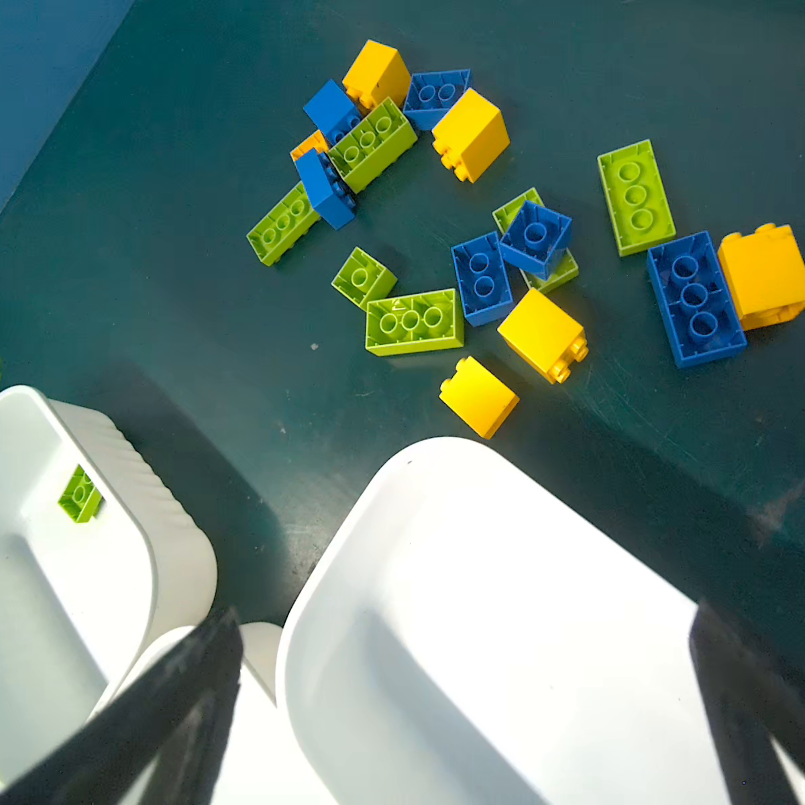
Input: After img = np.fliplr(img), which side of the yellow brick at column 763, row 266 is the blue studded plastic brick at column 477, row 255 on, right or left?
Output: right
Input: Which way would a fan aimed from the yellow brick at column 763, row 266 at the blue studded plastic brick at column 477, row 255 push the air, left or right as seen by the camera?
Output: left
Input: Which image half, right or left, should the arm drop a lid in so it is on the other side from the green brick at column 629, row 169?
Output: left
